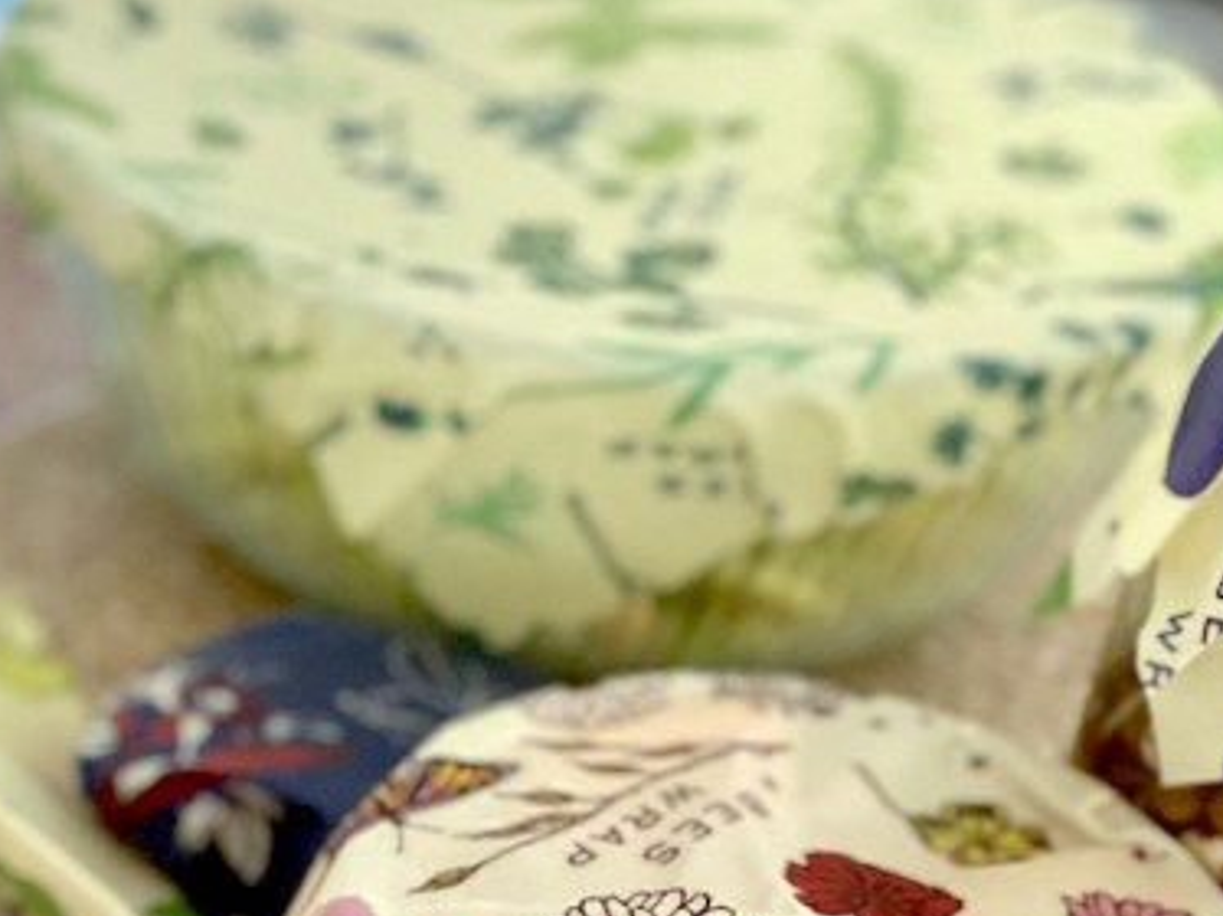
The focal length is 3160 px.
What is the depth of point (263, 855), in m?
0.567
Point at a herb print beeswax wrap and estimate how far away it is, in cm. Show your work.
Location: (622, 250)
Opposite edges: (1, 171), (1218, 312)
Apparent size = sqrt((1218 - 1)**2 + (312 - 171)**2) = 1225 px
Actual size ~ 25.0 cm
Depth = focal length * actual size / apparent size = 3160 * 25.0 / 1225 = 64.5 cm
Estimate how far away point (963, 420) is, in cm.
59.7
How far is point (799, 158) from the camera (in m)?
0.683
